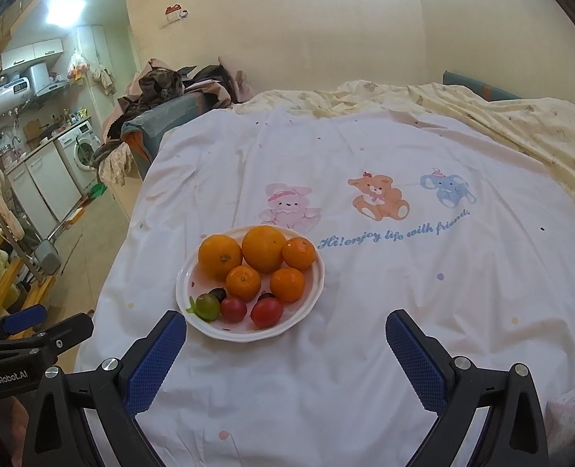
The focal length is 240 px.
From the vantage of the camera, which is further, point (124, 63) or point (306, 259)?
point (124, 63)

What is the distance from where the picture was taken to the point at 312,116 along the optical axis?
84.8 centimetres

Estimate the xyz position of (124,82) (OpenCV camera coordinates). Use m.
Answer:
(-2.151, -2.036, 2.229)

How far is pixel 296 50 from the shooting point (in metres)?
1.305

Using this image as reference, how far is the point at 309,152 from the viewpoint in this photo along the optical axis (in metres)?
0.585

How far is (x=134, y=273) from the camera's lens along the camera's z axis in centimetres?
32.2

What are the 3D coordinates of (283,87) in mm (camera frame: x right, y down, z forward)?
(-24, -998, 1451)

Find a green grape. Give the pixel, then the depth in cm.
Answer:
(207, 306), 26.5 cm

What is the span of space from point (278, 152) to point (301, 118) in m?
0.302

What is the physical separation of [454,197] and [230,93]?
1.287m

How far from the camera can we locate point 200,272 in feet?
1.092

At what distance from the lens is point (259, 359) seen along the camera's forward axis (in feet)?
0.780

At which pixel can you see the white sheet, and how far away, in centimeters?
(414, 297), 26.2 centimeters

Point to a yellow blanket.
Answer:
(513, 122)

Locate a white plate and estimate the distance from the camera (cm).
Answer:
(315, 293), 27.9 cm

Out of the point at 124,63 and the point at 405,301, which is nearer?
the point at 405,301

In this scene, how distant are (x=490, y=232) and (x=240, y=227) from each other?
41.2 centimetres

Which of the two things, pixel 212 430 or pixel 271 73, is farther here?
pixel 271 73

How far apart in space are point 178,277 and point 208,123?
1.918 feet

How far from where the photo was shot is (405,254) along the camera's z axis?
312 mm

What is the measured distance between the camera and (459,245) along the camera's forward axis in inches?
11.58
